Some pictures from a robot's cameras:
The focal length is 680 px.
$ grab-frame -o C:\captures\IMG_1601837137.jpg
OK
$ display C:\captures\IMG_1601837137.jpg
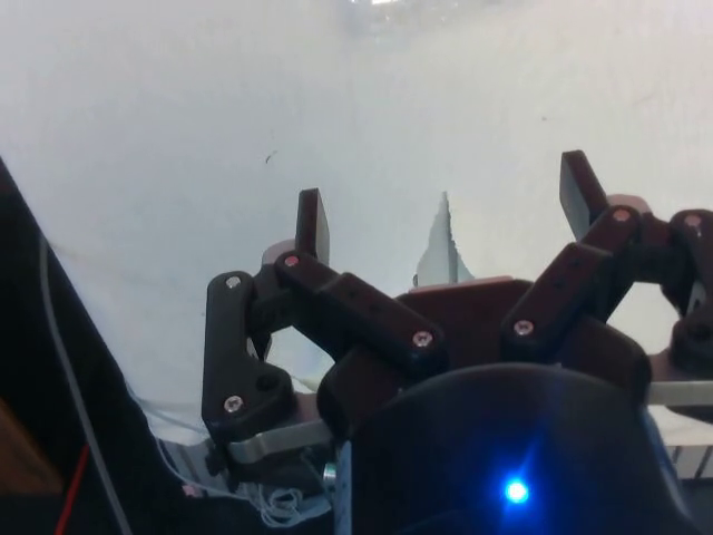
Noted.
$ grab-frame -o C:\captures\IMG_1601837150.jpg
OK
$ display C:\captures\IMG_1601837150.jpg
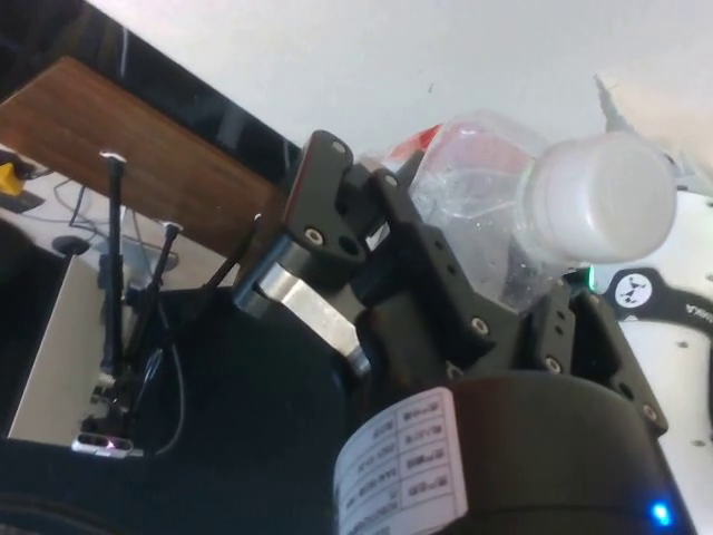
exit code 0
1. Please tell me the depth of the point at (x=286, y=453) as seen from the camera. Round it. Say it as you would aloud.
one hundred seventy-four centimetres
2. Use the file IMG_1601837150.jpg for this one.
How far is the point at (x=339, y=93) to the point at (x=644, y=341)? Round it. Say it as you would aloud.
forty centimetres
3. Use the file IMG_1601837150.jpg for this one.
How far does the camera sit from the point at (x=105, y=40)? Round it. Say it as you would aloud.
eighty-three centimetres
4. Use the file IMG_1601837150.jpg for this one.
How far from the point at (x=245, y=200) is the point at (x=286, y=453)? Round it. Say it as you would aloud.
eighty-five centimetres
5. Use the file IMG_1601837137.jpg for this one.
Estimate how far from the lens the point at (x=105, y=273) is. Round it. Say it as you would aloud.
sixty-seven centimetres
